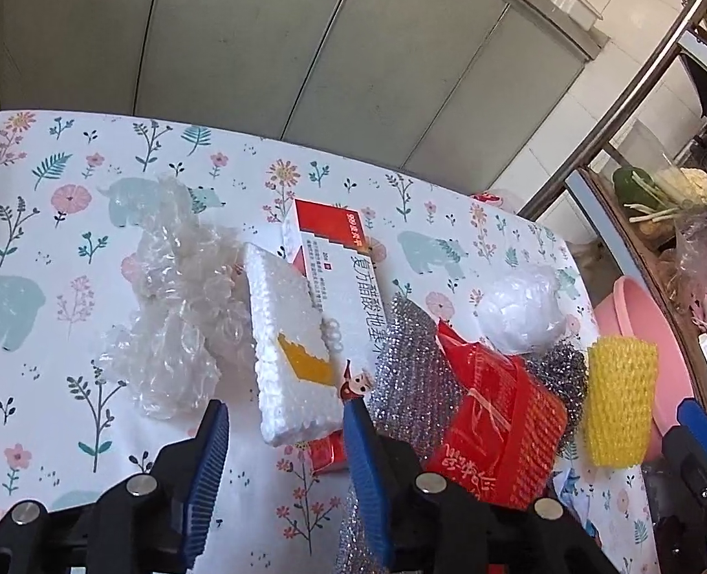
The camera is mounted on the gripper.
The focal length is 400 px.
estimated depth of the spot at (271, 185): 0.243m.
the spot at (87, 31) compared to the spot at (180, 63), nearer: The spot at (87, 31).
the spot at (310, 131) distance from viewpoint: 1.024m.
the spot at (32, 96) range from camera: 0.640m.
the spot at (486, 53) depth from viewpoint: 0.906m.
